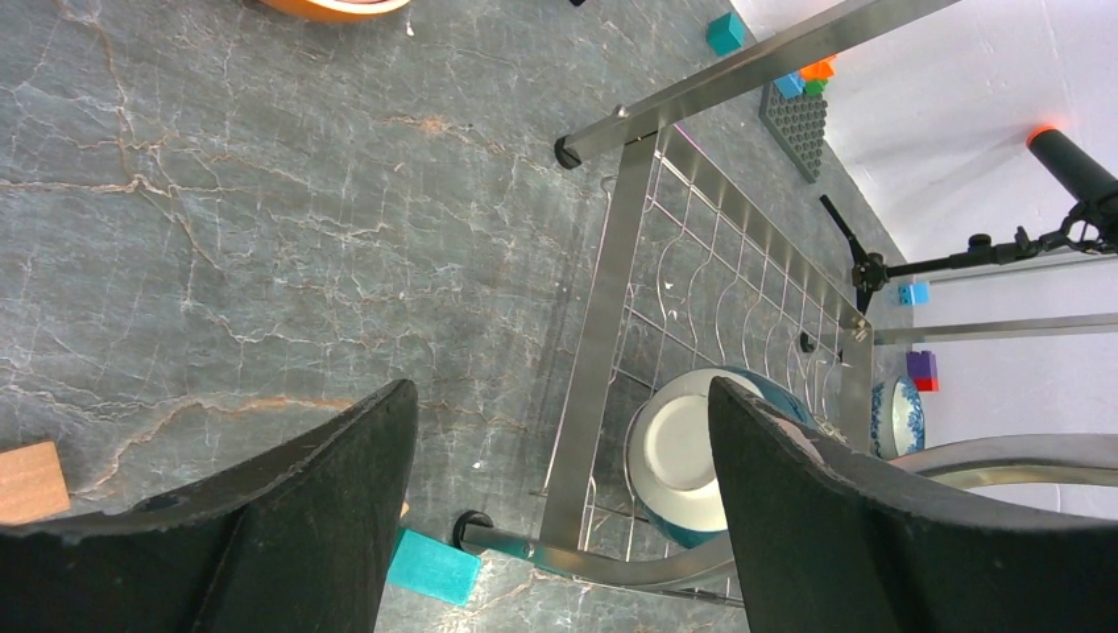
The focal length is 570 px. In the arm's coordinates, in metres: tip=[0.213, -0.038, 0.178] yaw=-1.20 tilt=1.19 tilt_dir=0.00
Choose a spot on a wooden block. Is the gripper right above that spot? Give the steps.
Wooden block: at (33, 484)
Where the gripper would land: (321, 402)
Offset right in the image ≈ -0.100 m
Offset up in the image ≈ -0.029 m
Image right, in the arm's axes = (cos(yaw), sin(yaw)) = (cos(-1.20), sin(-1.20)) = (0.362, -0.932)
Image up, in the arm's axes = (-sin(yaw), cos(yaw)) = (0.932, 0.362)
Move = offset right × image right + offset up × image up = -0.100 × (0.362, -0.932) + (-0.029) × (0.932, 0.362) = (-0.063, 0.083) m
New position = tip + move = (0.213, -0.038) + (-0.063, 0.083) = (0.150, 0.045) m
Length of the move = √((-0.063)² + 0.083²) = 0.104 m
Lined up (within 0.02 m)? 0.104 ≥ 0.02, so no
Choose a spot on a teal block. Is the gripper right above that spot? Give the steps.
Teal block: at (433, 570)
Where the gripper would land: (321, 402)
Offset right in the image ≈ 0.051 m
Offset up in the image ≈ -0.082 m
Image right, in the arm's axes = (cos(yaw), sin(yaw)) = (cos(-1.20), sin(-1.20)) = (0.362, -0.932)
Image up, in the arm's axes = (-sin(yaw), cos(yaw)) = (0.932, 0.362)
Move = offset right × image right + offset up × image up = 0.051 × (0.362, -0.932) + (-0.082) × (0.932, 0.362) = (-0.058, -0.077) m
New position = tip + move = (0.213, -0.038) + (-0.058, -0.077) = (0.155, -0.115) m
Length of the move = √((-0.058)² + (-0.077)²) = 0.096 m
Lined up (within 0.02 m)? 0.096 ≥ 0.02, so no
